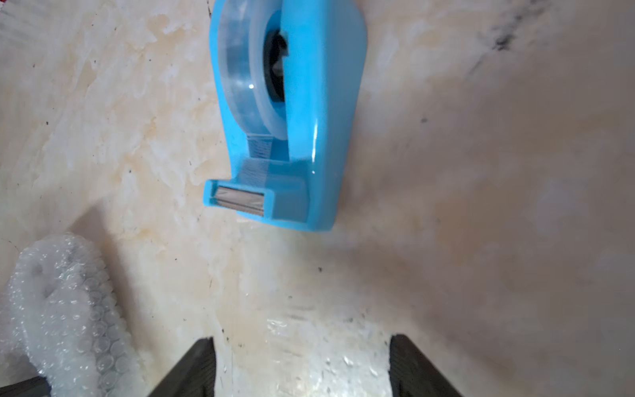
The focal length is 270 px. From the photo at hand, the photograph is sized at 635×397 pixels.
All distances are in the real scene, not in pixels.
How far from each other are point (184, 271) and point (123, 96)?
152mm

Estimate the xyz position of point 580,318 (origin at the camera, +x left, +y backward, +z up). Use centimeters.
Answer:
(-8.4, -9.2, -3.6)

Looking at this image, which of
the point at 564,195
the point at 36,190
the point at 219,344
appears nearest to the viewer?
the point at 564,195

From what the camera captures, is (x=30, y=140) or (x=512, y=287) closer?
(x=512, y=287)

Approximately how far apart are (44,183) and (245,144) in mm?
320

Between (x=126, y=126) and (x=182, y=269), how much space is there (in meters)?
0.12

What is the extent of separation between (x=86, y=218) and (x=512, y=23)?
1.057 ft

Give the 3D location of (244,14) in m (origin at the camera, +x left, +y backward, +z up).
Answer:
(0.026, -0.093, 0.059)

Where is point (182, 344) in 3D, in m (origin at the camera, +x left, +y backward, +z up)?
(0.091, -0.169, -0.092)

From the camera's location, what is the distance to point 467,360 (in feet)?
0.34

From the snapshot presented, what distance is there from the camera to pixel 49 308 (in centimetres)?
17.5

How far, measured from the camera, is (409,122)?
0.12 metres

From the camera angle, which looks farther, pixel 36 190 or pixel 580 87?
pixel 36 190

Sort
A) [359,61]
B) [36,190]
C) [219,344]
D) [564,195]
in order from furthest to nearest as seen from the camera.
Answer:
[36,190]
[219,344]
[359,61]
[564,195]

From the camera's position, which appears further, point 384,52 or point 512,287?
point 384,52

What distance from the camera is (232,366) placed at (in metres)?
0.15

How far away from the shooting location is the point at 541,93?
0.328ft

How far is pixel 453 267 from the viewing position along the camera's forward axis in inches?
4.22

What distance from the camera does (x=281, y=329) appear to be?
13.8 centimetres

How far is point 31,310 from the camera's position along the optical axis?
17.4 centimetres

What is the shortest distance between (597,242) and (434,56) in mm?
82

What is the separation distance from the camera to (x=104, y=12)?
23.6 cm
